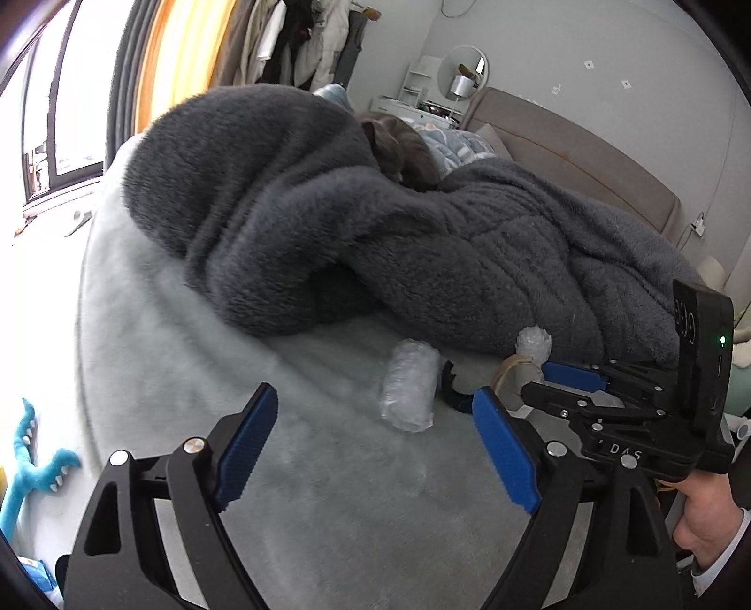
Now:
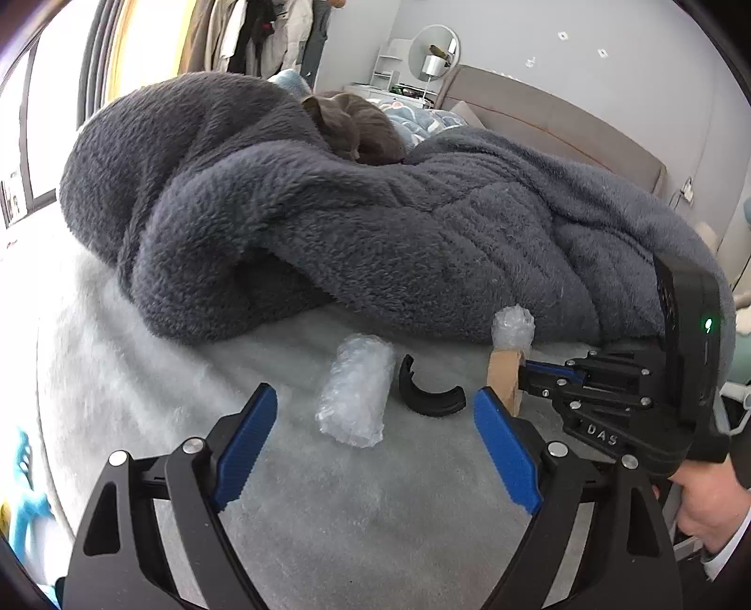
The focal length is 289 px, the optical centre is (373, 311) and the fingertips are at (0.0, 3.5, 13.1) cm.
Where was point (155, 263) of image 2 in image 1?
[251, 261]
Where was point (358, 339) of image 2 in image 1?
[413, 343]
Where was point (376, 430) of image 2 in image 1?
[426, 418]
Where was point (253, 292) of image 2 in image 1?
[320, 295]
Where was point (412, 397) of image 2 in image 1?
[451, 395]
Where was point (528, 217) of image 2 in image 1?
[549, 250]
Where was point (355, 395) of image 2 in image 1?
[414, 388]
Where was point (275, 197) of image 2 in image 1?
[369, 221]
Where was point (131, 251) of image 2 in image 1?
[207, 245]
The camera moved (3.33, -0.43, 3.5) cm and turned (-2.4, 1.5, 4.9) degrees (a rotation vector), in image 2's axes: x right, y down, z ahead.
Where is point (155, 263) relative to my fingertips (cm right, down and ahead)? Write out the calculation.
In image 1: (251, 261)
Lens distortion: too large to triangulate
Depth by eye ≈ 11.3 cm
Right of the camera ≈ -10.9 cm
Down from the camera ≈ -2.4 cm
Offset = (right, down, depth) − fingertips = (-10.9, -2.4, 11.3) − (0.0, 3.5, 13.1) = (-10.9, -5.9, -1.8) cm
Between the fingers? no
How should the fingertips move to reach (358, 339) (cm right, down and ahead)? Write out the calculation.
In image 1: (413, 343)
Lens distortion: small
Without the rotation = (413, 343) rotated by (2.4, -1.5, -4.9) degrees = (407, 328)
Disparity in x = 407 − 358 = 49 px
Pixels from centre = 407 − 373 = 34 px
Depth = (focal length × move right − pixels from centre × move ahead) ÷ disparity = (289 × 3.33 − 34 × 3.5) ÷ 49 = (962.37 − 119) ÷ 49 = 843.37 ÷ 49 = 17.2 cm
Right of the camera = (x − centre x) × depth ÷ focal length = (358 − 373) × 17.2 ÷ 289 = -0.9 cm
Down from the camera = (y − centre y) × depth ÷ focal length = (339 − 311) × 17.2 ÷ 289 = 1.7 cm
Offset = (right, down, depth) − fingertips = (-0.9, 1.7, 17.2) − (0.0, 3.5, 13.1) = (-0.9, -1.8, 4.1) cm
Between the fingers? no
